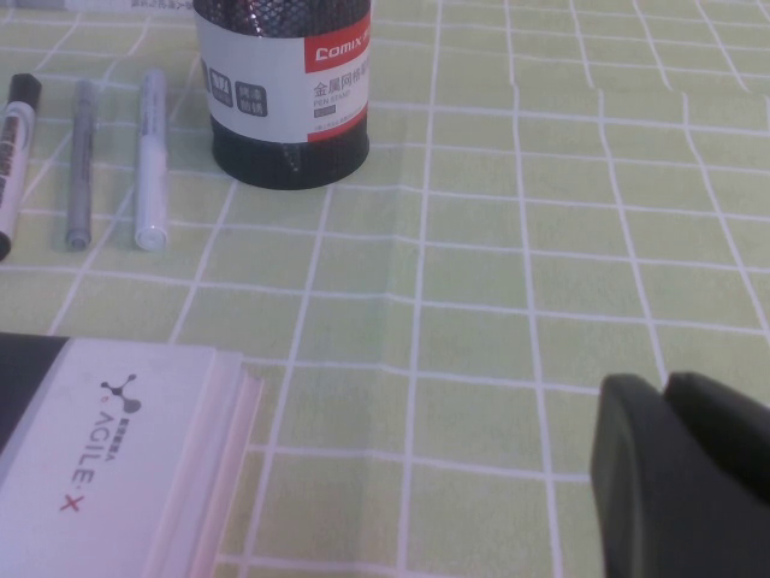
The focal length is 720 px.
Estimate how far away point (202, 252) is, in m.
0.32
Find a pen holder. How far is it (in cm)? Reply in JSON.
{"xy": [285, 96], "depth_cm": 32.6}
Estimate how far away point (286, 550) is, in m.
0.23
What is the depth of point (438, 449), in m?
0.25
